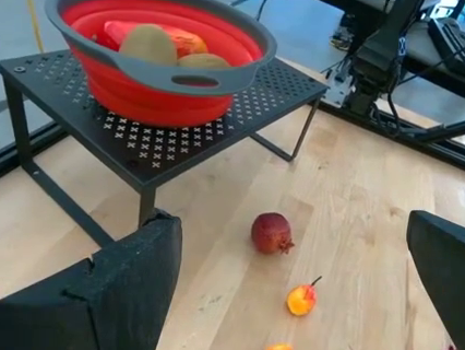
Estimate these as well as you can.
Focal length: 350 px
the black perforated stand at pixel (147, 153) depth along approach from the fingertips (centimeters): 18.2
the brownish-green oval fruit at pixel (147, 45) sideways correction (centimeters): 10.6 to the left
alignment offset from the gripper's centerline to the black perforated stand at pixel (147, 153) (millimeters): 106 to the left and 39 down
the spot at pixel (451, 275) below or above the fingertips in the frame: below
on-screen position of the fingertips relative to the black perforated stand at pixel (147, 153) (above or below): below
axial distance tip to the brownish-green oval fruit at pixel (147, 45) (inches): 8.4
